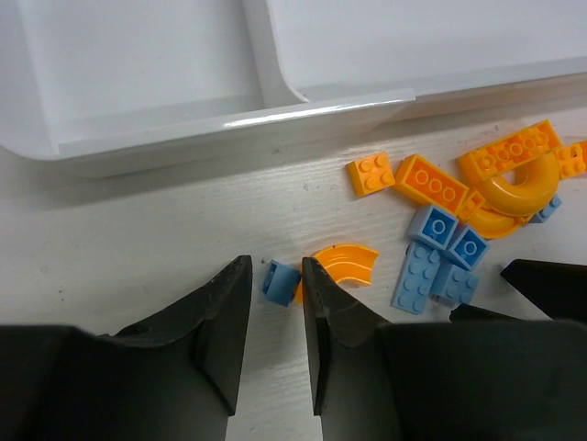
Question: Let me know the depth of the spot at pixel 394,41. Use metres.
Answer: 0.167 m

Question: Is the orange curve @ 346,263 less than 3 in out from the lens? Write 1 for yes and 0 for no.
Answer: 0

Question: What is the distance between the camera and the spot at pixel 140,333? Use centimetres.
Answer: 7.2 cm

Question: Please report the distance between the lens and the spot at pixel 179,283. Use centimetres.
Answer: 15.0 cm

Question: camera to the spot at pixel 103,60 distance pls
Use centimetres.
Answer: 14.2 cm

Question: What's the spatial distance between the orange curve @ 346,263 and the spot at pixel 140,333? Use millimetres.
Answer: 103 mm

